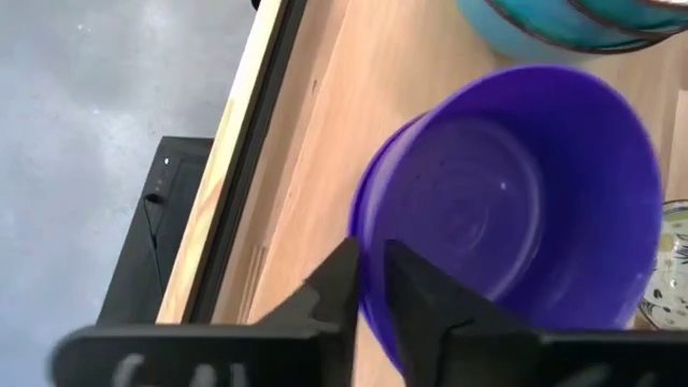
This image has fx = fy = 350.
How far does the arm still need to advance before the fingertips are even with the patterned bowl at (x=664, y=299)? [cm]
17.3 cm in the pointing direction.
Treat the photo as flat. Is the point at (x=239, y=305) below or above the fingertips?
The point at (x=239, y=305) appears below the fingertips in the photo.
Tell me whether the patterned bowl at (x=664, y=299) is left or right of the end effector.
The patterned bowl at (x=664, y=299)? right.
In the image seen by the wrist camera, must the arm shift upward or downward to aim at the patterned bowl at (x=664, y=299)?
Camera frame says down.
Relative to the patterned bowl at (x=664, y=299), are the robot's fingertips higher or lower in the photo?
The robot's fingertips are higher in the photo.
